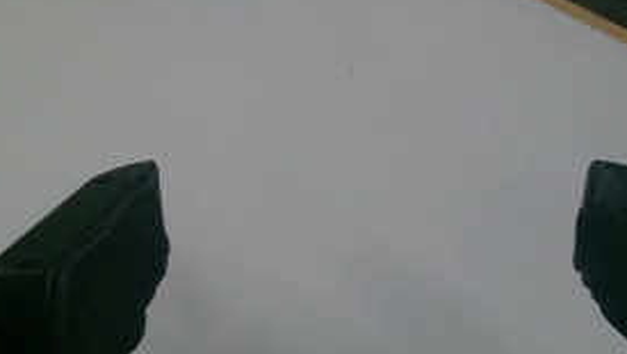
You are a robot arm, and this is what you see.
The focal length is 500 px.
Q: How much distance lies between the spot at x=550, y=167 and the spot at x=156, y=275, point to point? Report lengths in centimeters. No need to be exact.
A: 21 cm
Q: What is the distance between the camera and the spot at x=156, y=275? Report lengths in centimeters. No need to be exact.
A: 9 cm
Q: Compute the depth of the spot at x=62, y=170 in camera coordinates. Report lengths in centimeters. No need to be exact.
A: 18 cm
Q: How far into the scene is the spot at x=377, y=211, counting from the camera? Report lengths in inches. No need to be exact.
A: 8 in
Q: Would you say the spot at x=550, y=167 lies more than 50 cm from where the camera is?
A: No
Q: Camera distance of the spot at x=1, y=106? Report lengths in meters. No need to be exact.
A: 0.19 m
